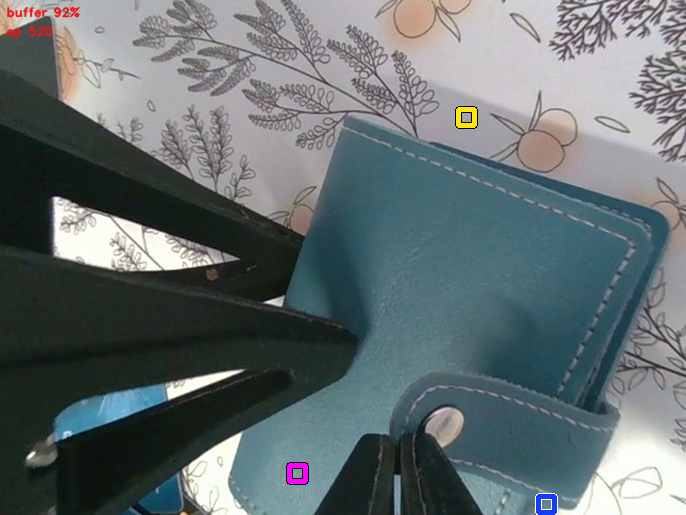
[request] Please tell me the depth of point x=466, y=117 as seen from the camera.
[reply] Approximately 12.6cm.
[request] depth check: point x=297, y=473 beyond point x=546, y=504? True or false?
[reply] True.
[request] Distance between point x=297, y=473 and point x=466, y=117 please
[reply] Approximately 9.7cm.
